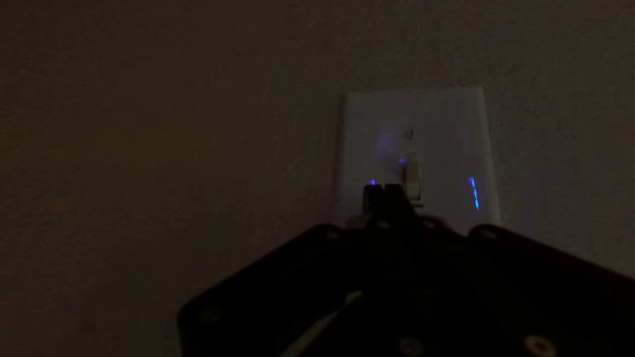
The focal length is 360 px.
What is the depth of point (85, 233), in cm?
22.7
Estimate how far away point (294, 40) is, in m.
0.259
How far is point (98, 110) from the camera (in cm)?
27.1
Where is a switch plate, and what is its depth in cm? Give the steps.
Pixel: (426, 122)
Endpoints: (338, 165), (492, 159)
Size in pixels = √((492 - 338)² + (165 - 159)²) = 154 px
True size ≈ 8.1 cm
Distance = focal length × true size / size in pixels = 360 × 8.1 / 154 = 18.9 cm
